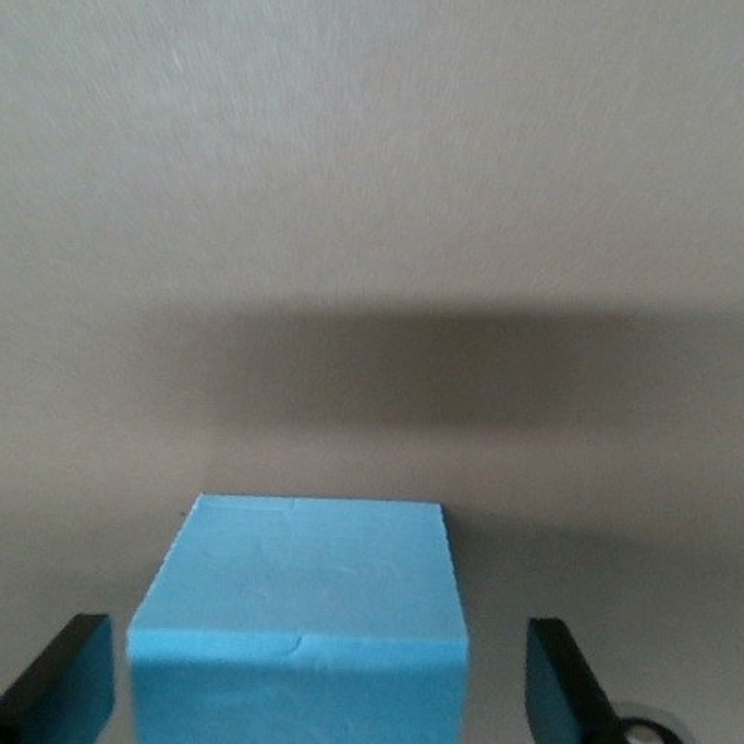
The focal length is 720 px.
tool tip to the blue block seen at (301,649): 4.4 centimeters
